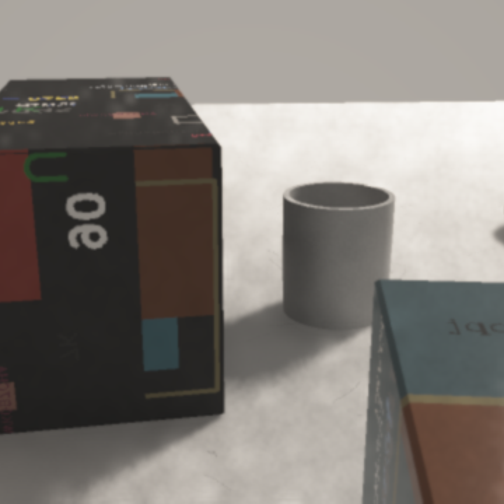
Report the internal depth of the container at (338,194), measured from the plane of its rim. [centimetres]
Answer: 3.6
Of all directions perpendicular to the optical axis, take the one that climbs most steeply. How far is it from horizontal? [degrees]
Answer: 71
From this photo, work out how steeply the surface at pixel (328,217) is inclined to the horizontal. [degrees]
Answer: 90
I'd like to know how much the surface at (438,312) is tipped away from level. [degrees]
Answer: 0
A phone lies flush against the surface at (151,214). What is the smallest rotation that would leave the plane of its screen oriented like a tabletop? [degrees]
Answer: 90
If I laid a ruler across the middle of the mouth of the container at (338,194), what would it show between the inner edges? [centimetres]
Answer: 3.2
